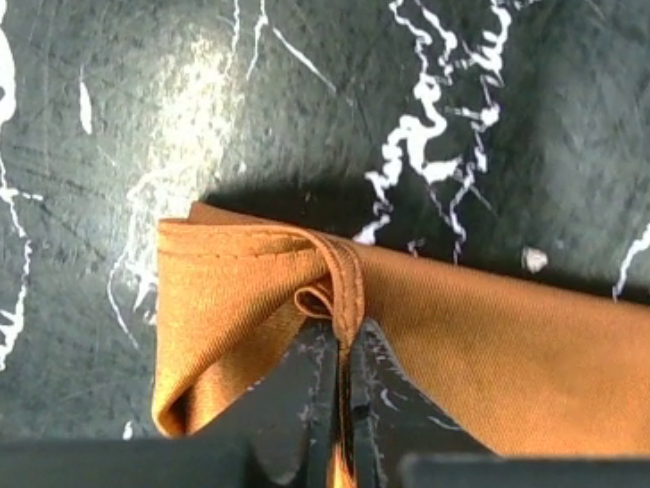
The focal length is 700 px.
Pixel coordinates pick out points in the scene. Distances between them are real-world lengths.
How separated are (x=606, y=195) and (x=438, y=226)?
3.5cm

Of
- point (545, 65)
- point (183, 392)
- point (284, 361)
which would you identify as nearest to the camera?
point (284, 361)

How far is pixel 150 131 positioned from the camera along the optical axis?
0.501 feet

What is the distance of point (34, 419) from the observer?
17.8cm

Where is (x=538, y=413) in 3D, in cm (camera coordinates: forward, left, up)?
(14.8, -4.6, -3.7)

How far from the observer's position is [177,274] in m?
0.150

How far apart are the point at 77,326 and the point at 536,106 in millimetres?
116

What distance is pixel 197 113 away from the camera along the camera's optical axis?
15.0 centimetres

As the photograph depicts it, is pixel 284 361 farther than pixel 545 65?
No

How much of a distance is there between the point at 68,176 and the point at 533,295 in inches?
4.15

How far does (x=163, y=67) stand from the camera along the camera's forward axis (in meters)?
0.148

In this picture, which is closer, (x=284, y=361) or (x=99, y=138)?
(x=284, y=361)

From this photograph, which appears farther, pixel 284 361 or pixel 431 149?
pixel 431 149

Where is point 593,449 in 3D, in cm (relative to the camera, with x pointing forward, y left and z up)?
(14.8, -5.8, -4.5)

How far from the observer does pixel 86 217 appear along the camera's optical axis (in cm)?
16.1

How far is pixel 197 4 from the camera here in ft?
0.472

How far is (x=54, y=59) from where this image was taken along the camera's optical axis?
0.152m

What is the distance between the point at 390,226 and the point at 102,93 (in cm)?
6.8

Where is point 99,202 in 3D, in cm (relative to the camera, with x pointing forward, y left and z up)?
(15.9, 5.1, 0.9)

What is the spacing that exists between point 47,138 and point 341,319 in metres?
0.078

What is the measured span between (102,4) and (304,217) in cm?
6.1

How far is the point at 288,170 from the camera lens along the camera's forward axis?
150 mm

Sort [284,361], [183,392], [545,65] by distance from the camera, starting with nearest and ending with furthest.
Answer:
[284,361]
[545,65]
[183,392]
